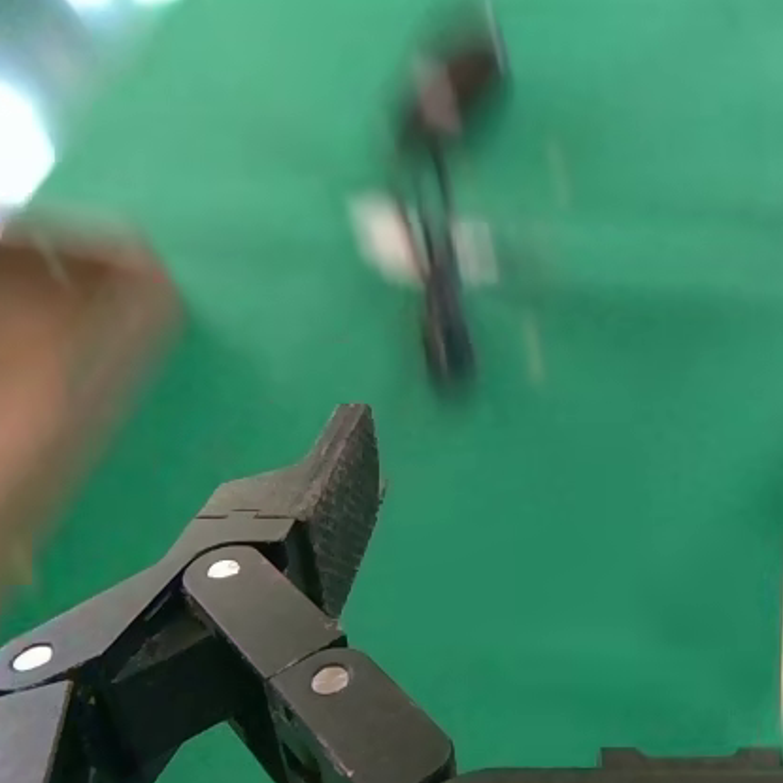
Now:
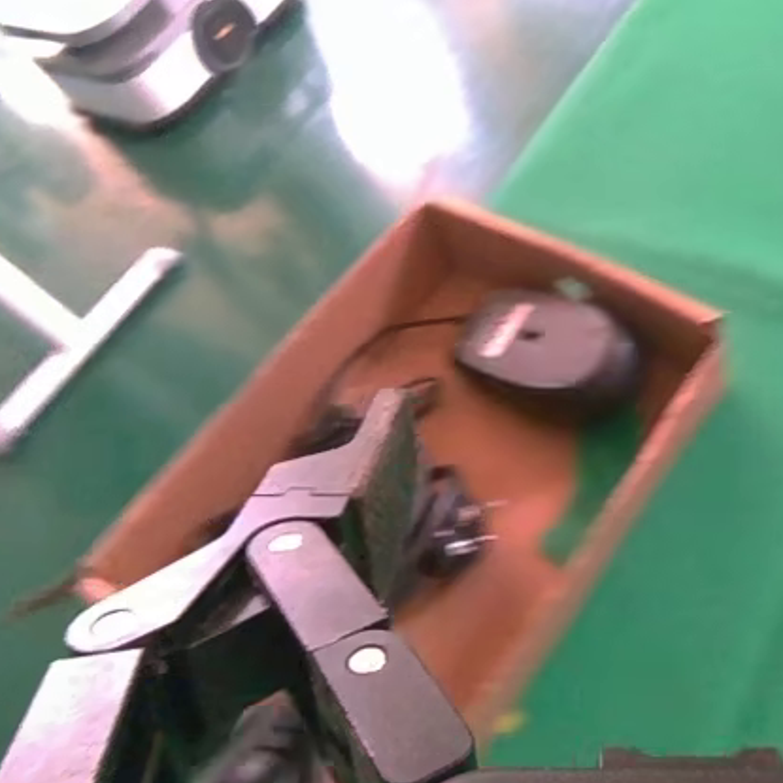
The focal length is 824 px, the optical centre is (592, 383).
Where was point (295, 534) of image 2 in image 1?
on the gripper
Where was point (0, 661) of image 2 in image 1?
out of view
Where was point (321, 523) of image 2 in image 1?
on the gripper
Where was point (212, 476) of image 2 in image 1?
out of view
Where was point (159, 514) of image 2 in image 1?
out of view
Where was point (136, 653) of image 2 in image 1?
on the gripper
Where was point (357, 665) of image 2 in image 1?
on the gripper
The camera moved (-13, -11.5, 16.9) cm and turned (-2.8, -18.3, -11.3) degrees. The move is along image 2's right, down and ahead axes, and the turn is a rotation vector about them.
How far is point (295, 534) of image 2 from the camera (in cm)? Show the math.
Same point in image 1: it moves with the camera, so can't triangulate
Estimated depth ~ 11.4 cm
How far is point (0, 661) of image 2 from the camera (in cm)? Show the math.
Same point in image 1: out of view, so can't triangulate
Estimated depth ~ 42.5 cm
